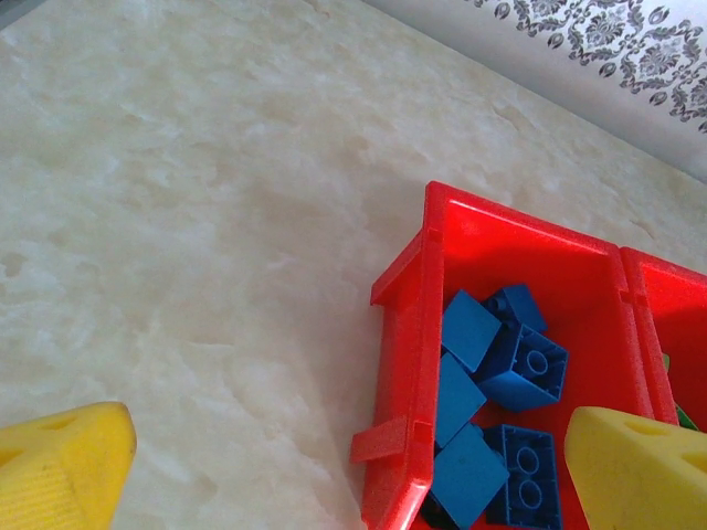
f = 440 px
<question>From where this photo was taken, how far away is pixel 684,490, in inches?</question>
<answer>2.5 in</answer>
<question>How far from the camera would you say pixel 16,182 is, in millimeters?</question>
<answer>237 mm</answer>
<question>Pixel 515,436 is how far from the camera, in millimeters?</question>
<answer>232 mm</answer>
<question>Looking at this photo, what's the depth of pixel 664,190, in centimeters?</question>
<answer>43.0 cm</answer>
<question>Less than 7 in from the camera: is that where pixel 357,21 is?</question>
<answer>no</answer>
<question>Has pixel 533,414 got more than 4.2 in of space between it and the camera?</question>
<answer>yes</answer>
